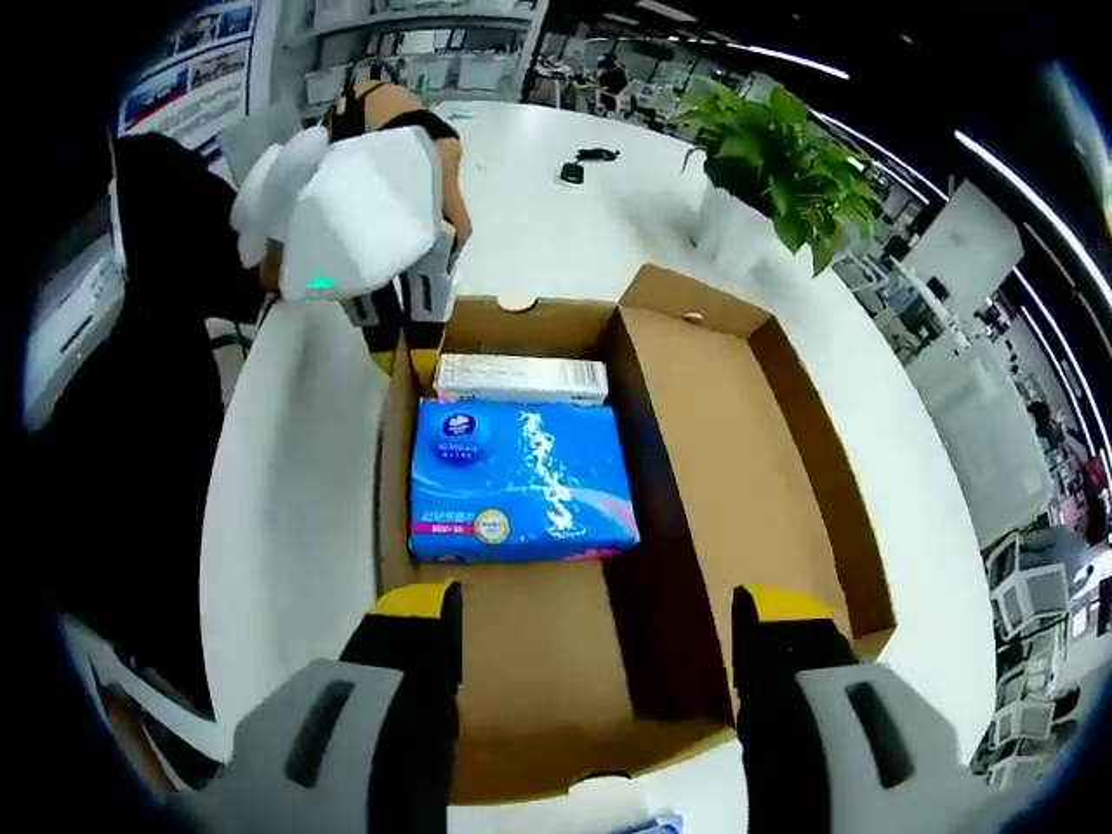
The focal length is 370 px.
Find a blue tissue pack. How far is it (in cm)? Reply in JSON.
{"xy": [518, 483], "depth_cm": 20.3}
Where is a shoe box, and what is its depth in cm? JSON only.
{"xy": [765, 435], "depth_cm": 25.7}
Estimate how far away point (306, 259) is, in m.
0.102
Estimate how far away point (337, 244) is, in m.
0.102
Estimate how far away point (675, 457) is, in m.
0.204
